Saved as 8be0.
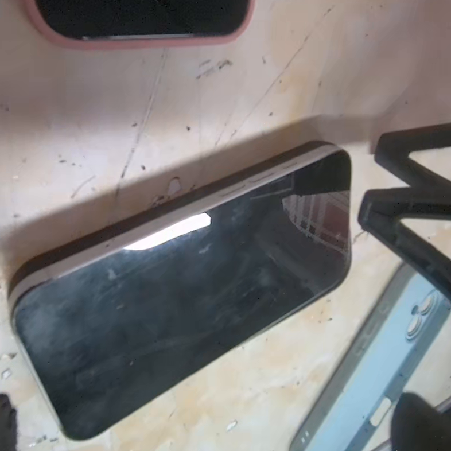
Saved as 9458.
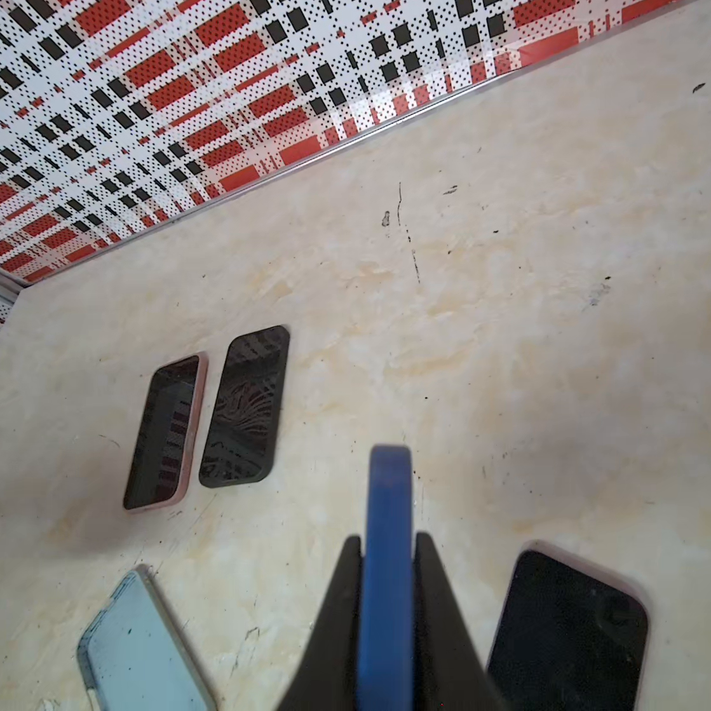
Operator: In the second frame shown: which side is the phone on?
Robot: Left
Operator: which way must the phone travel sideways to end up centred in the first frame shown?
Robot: Right
